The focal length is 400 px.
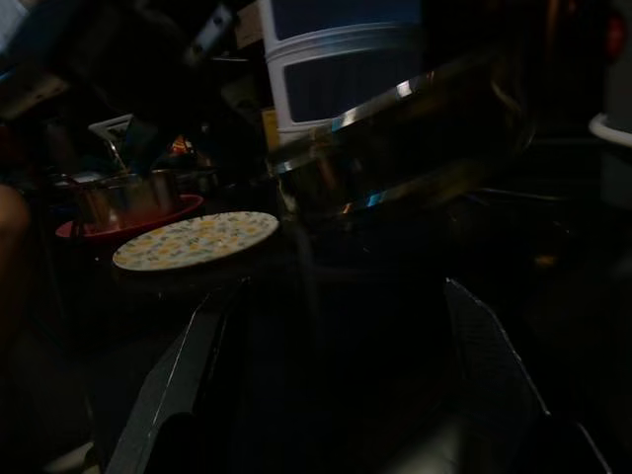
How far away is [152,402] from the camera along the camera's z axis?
67 millimetres

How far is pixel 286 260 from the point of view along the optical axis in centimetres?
36.3

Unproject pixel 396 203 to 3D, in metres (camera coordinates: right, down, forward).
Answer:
(0.043, -0.015, 0.216)

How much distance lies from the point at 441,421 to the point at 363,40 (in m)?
0.421

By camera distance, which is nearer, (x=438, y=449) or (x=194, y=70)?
(x=438, y=449)

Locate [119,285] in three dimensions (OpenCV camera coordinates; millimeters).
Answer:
(-182, 50, 373)

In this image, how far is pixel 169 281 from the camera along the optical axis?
36.2cm

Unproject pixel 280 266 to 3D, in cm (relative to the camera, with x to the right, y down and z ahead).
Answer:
(-3.1, 3.0, 35.1)

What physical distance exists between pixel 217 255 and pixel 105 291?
0.339 feet

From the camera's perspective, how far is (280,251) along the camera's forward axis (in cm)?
39.0

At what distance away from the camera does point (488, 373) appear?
0.082 metres

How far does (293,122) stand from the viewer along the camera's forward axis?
0.532 metres

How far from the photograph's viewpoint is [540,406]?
6.6 centimetres

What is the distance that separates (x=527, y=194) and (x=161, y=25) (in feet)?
1.343

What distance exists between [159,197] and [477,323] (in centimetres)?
52.7

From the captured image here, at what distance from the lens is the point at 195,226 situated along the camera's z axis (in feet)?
1.591

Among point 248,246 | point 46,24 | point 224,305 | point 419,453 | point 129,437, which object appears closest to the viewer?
point 129,437

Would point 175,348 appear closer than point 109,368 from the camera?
Yes

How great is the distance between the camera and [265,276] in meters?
0.334

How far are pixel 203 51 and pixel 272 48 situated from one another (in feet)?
0.990

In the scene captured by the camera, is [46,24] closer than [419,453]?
No

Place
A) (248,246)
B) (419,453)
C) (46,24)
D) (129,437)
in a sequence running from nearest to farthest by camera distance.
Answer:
1. (129,437)
2. (419,453)
3. (46,24)
4. (248,246)

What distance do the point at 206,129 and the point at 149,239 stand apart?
24.1 cm
